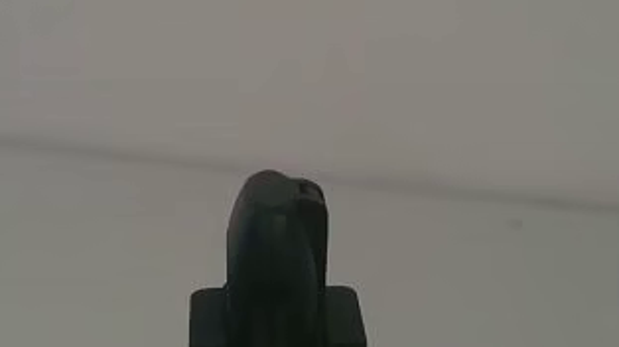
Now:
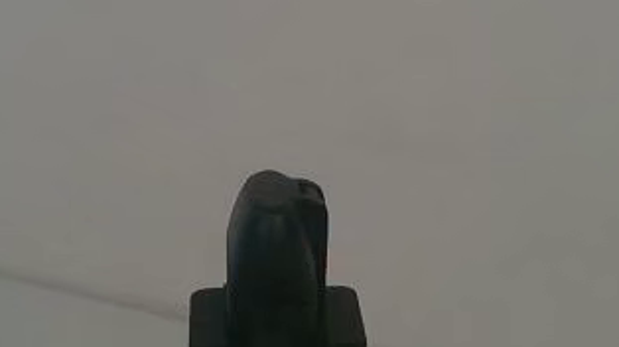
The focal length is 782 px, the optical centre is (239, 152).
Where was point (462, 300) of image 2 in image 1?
[292, 105]
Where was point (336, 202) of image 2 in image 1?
[177, 21]
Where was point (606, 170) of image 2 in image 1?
out of view
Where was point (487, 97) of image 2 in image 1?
out of view
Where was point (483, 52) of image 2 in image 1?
out of view
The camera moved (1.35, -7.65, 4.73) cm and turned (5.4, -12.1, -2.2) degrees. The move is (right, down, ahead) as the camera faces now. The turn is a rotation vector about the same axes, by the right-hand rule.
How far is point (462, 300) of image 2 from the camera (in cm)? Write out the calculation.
Same point in image 1: (292, 105)
Lens distortion: small
Without the rotation = (292, 105) rotated by (-5.4, 12.1, 2.2) degrees = (463, 184)
Disparity in y = 184 - 300 = -116 px
Pixels from centre = 184 - 152 = 32 px
Depth = (focal length * move down - pixels from centre * move ahead) / disparity = (782 * (-7.65) - 32 * 4.73) / (-116) = (-5982.3 - 151.36) / (-116) = -6133.66 / (-116) = 52.9 cm
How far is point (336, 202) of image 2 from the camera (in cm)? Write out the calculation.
Same point in image 1: (177, 21)
Lens distortion: small
Without the rotation = (177, 21) rotated by (-5.4, 12.1, 2.2) degrees = (346, 96)
Disparity in y = 96 - 202 = -106 px
Pixels from centre = 96 - 152 = -56 px
Depth = (focal length * move down - pixels from centre * move ahead) / disparity = (782 * (-7.65) - (-56) * 4.73) / (-106) = (-5982.3 - (-264.88)) / (-106) = -5717.42 / (-106) = 53.9 cm
